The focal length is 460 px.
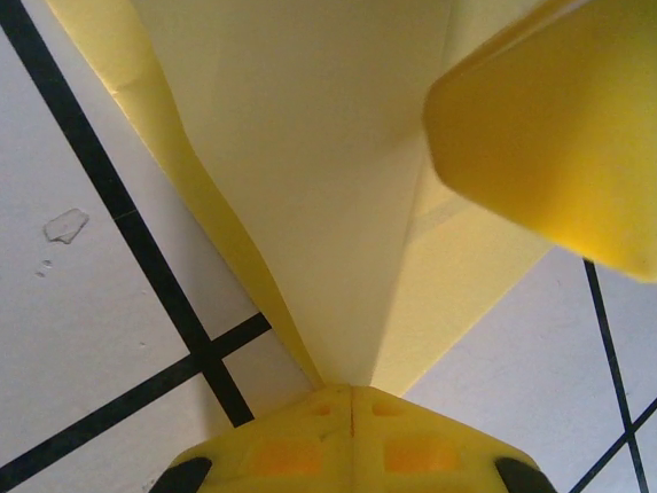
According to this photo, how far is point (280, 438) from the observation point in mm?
72

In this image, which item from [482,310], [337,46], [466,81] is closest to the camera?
[466,81]

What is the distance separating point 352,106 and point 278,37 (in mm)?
19

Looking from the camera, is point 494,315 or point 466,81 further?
point 494,315

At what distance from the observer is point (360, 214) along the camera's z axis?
92mm

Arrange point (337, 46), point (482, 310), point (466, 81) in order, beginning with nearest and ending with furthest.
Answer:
point (466, 81) < point (337, 46) < point (482, 310)

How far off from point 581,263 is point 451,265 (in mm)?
48

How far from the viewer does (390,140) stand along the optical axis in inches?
3.67

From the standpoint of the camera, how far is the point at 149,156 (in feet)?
0.242

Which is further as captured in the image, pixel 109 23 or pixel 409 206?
pixel 409 206

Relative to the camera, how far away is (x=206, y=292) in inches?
3.17

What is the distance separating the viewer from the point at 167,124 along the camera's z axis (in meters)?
0.075

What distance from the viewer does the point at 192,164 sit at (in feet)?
0.252

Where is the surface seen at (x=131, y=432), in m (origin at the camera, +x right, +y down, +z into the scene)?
(-0.033, 0.032, 0.077)

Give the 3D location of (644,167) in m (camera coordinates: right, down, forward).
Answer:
(0.033, -0.008, 0.046)

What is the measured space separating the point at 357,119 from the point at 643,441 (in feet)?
0.489

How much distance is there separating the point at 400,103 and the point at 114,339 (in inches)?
2.74

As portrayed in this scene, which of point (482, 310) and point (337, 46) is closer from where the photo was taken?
point (337, 46)

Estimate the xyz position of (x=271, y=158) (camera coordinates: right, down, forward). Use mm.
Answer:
(-10, -16, 83)

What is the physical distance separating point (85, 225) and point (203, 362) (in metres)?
0.031

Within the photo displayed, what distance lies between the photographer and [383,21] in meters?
0.090

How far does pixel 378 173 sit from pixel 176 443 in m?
0.064

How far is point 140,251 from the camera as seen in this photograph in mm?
75
